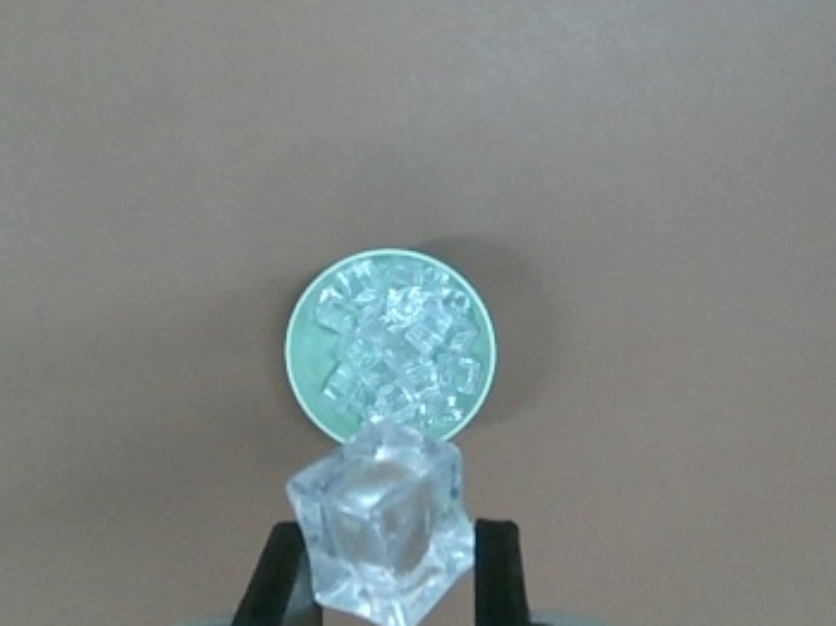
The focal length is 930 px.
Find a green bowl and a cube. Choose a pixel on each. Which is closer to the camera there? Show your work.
Green bowl: at (311, 371), depth: about 60.2 cm
Cube: at (383, 526), depth: about 15.6 cm
Depths: 15.6 < 60.2
Answer: cube
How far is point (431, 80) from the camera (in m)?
0.619
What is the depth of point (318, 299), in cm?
59.7
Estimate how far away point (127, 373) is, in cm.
64.4
